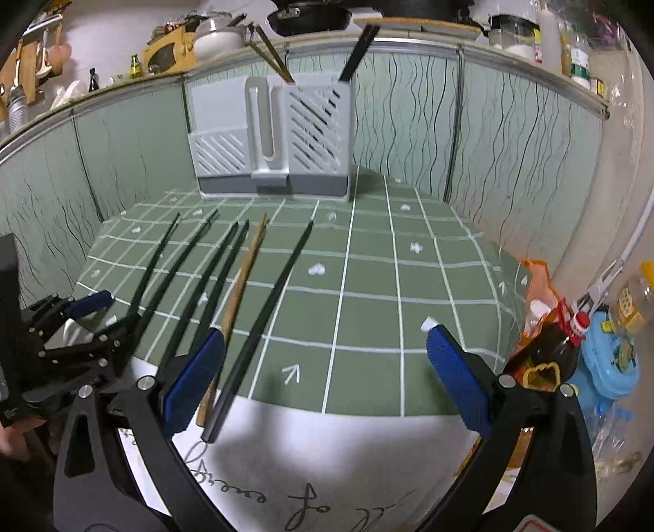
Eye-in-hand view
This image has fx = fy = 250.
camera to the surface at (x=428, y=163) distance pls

55.9 cm.

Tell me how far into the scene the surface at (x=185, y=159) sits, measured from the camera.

81.3 cm.

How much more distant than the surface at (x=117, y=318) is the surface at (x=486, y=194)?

34.1 cm.

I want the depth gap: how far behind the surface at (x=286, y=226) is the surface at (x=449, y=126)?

18.9 cm.

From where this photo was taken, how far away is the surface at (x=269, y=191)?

34.5 cm.

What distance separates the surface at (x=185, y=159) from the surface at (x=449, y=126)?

90.3 cm.

